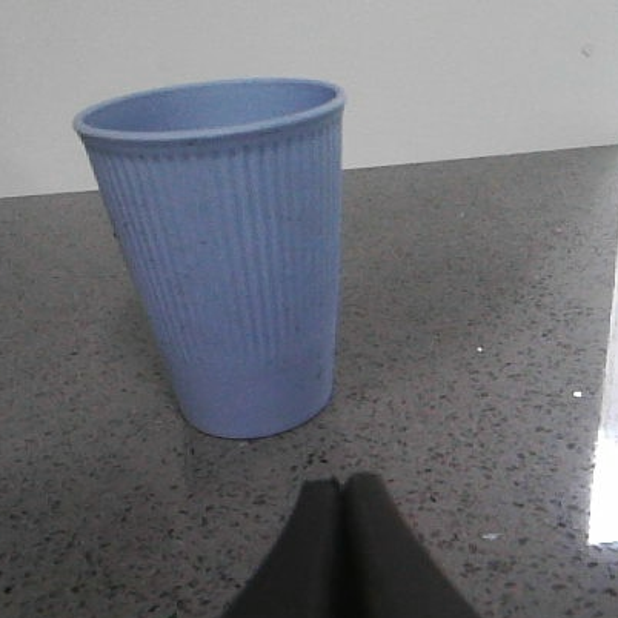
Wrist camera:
### Is the pale blue ribbed cup positioned to the left or right of the gripper in this frame?
a) left b) right
a

### What is the remaining forward travel for the fingers to reach the pale blue ribbed cup?
a) 11.4cm b) 6.3cm
a

### For the hand to aim right at the pale blue ribbed cup, up or down according to its camera?
a) down b) up
b

